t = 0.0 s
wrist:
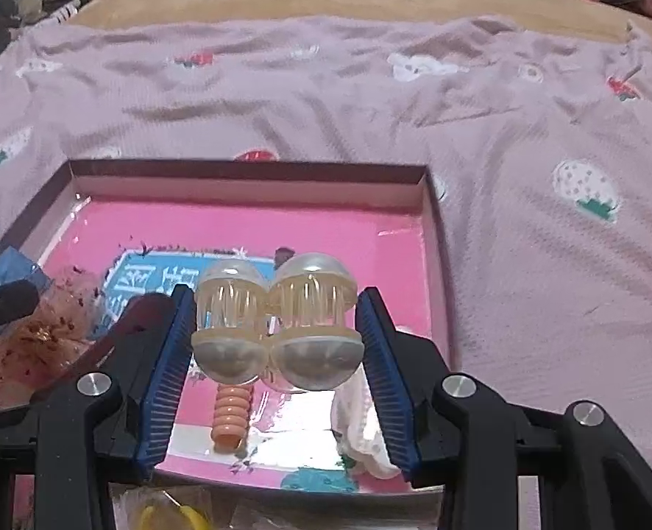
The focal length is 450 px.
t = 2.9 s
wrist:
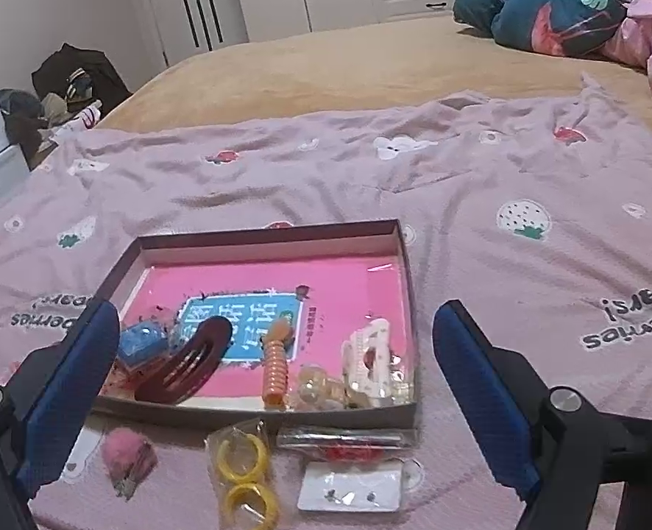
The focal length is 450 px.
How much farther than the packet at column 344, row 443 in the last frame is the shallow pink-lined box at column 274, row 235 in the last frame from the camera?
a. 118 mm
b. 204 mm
b.
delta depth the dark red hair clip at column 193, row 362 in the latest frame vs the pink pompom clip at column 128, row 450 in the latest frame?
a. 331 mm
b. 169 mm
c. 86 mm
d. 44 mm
c.
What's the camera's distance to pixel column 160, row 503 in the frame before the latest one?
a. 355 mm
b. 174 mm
b.
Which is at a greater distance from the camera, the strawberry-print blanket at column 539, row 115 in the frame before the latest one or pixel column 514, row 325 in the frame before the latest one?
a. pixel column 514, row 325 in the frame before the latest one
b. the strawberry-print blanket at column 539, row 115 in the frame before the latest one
b.
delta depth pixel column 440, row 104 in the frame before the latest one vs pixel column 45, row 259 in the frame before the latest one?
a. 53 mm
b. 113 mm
b.
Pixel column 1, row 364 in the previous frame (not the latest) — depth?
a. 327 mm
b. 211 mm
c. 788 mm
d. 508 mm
b.
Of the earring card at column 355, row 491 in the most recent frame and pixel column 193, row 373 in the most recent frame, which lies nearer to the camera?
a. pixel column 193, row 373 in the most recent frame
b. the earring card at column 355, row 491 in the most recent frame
b.
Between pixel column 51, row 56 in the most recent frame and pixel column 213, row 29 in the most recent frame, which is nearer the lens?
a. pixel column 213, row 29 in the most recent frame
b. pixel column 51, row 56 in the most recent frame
b.
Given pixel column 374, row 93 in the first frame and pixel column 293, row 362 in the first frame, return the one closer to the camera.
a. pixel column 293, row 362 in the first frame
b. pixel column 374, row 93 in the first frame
a.
